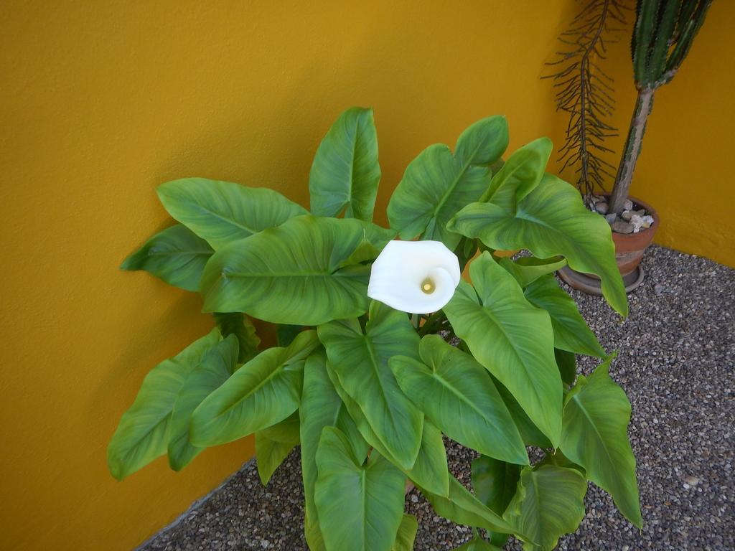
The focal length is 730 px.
<question>Okay, the large green leaf seen at (510, 340) versus the terracotta pot seen at (622, 256): which one's closer to the camera?</question>
<answer>the large green leaf</answer>
<question>So how far is pixel (611, 112) from the terracotta pot seen at (622, 256)? Round it. Don't use digits.</question>
<answer>forty centimetres</answer>
<question>what is distance between the pot saucer seen at (595, 283) and the white calla lily flower seen at (415, 276)
Round it. Don't use digits.</question>
<answer>one hundred three centimetres</answer>
<question>Find the distance between the white calla lily flower and the camera. Round it. Don't use digits.</question>
<answer>one hundred fourteen centimetres</answer>
<question>Need depth of the pot saucer from the camera. Round it. Don't use digits.</question>
<answer>two hundred one centimetres</answer>
<question>At what distance from the camera does the clay pot rim appear? Round it. Don't use digits.</question>
<answer>one hundred ninety-three centimetres</answer>
<question>What's the range from the camera to the cactus trunk? Round it. Don't use digits.</question>
<answer>one hundred eighty-seven centimetres</answer>
